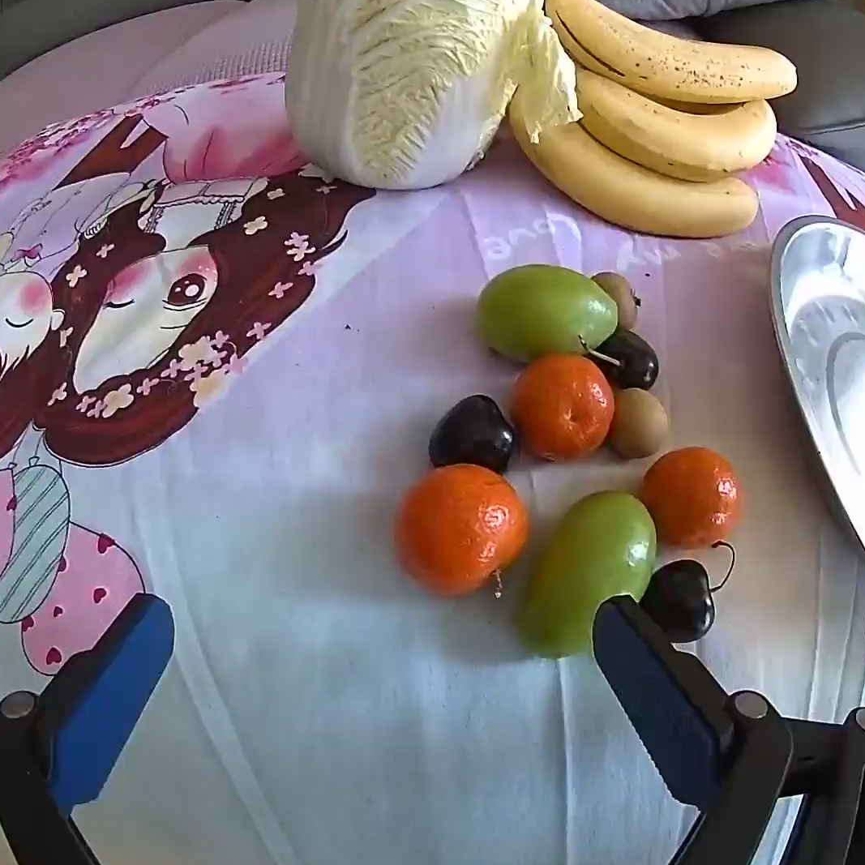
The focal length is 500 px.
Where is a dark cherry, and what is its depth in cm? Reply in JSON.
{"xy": [474, 431], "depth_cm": 16.2}
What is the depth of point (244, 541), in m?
0.172
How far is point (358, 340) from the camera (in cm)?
20.2
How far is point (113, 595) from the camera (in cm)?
16.6
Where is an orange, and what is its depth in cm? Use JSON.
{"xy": [461, 523], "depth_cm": 13.5}
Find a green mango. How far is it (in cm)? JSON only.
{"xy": [601, 552], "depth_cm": 13.4}
